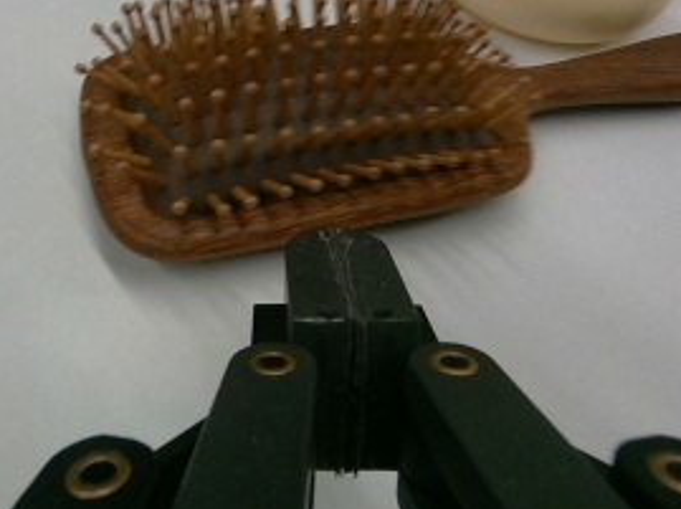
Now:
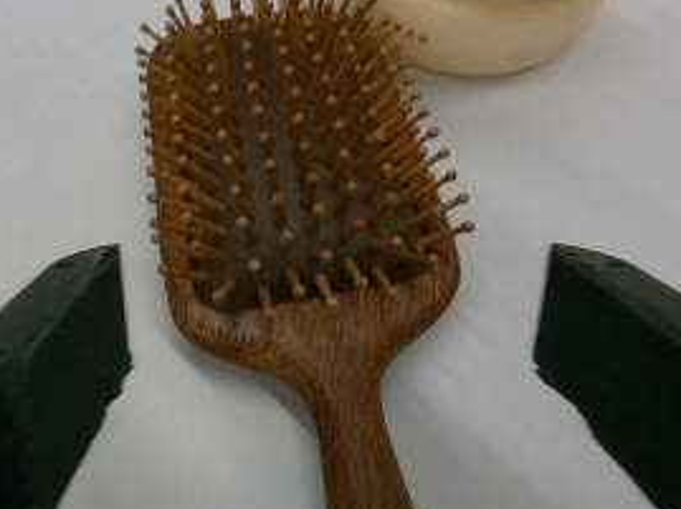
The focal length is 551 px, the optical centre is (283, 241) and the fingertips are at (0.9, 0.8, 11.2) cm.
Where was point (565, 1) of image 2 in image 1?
out of view
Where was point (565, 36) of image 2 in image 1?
[636, 17]
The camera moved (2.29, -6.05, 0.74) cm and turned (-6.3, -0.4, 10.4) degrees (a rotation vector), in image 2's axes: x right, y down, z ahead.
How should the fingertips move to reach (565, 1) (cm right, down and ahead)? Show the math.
Same point in image 1: out of view, so can't triangulate
Depth ≈ 18.2 cm
Right of the camera = (x - centre x) · depth / focal length = (565 - 283) · 18.2 / 551 = 9.3 cm
Down from the camera = (y - centre y) · depth / focal length = (1 - 241) · 18.2 / 551 = -7.9 cm
Offset = (right, down, depth) - fingertips = (9.3, -7.9, 18.2) - (0.9, 0.8, 11.2) = (8.4, -8.7, 7.0) cm
If I closed now, would that point be between the fingertips? no
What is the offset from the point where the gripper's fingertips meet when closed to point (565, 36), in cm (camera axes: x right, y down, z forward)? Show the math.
Same point in image 1: (636, 17)
Lens distortion: small
With the camera's turn undone = (636, 17) rotated by (6.3, 0.4, -10.4) degrees = (608, -124)
Shift in y = -124 - 36 = -160 px
Pixels from centre = -124 - 241 = -365 px
Depth = (focal length · move down - pixels from centre · move ahead) / shift = (551 · (-6.05) - (-365) · 0.74) / (-160) = (-3333.55 - (-270.1)) / (-160) = -3063.45 / (-160) = 19.1 cm
Right of the camera ≈ 9.9 cm
Down from the camera ≈ -7.2 cm
Offset = (right, down, depth) - fingertips = (9.9, -7.2, 19.1) - (0.9, 0.8, 11.2) = (9.0, -8.0, 7.9) cm
If I closed now, would that point be between the fingertips? no
